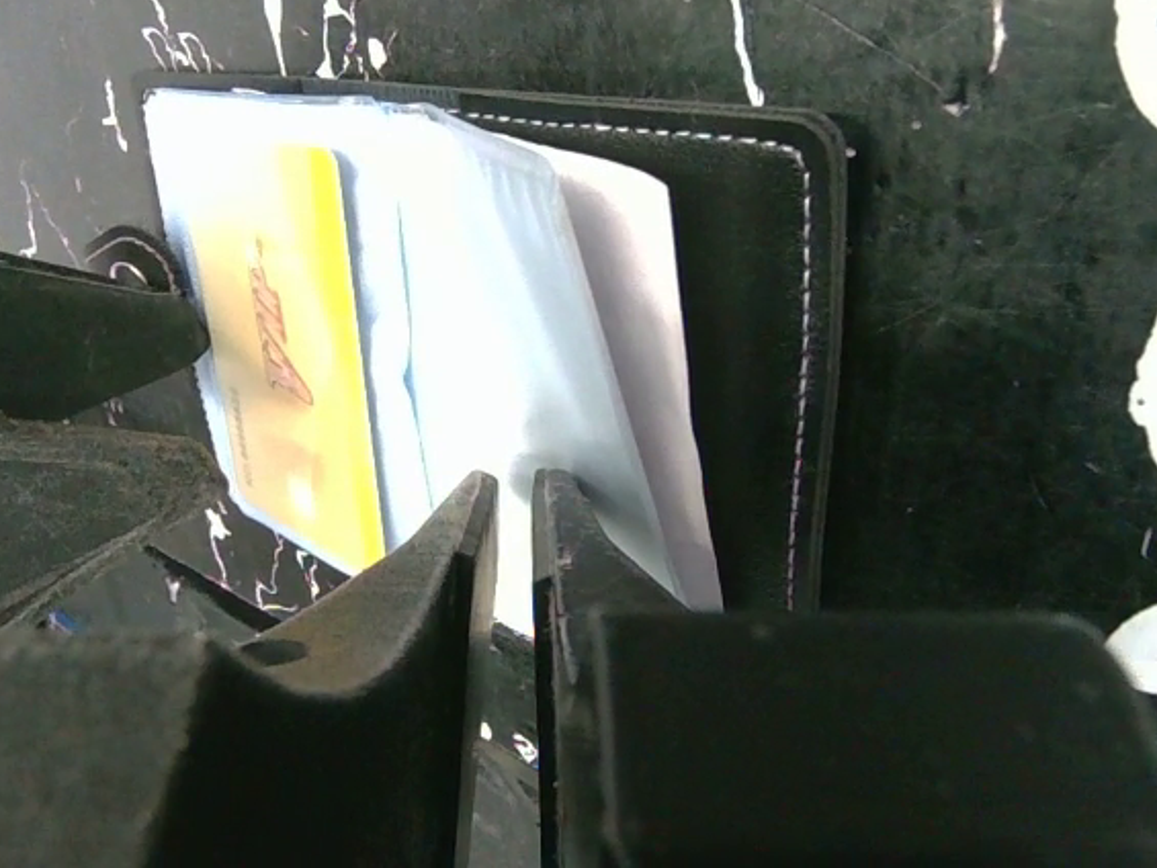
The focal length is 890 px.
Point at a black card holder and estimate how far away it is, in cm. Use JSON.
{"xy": [746, 162], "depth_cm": 11.2}
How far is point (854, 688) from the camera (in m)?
0.033
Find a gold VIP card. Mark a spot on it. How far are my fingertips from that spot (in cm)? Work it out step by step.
Where the fingertips would meet: at (511, 491), depth ≈ 14.9 cm
Gold VIP card: at (271, 232), depth ≈ 16.4 cm
Forward = object depth - fingertip depth = 16.4 - 14.9 = 1.5 cm
Right of the fingertips ≈ -4.5 cm
Down from the fingertips ≈ -4.6 cm
Total distance = sqrt(forward^2 + right^2 + down^2) = sqrt(1.5^2 + (-4.5)^2 + (-4.6)^2) = 6.6 cm
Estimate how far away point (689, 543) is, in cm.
13.7
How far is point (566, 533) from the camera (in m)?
0.115
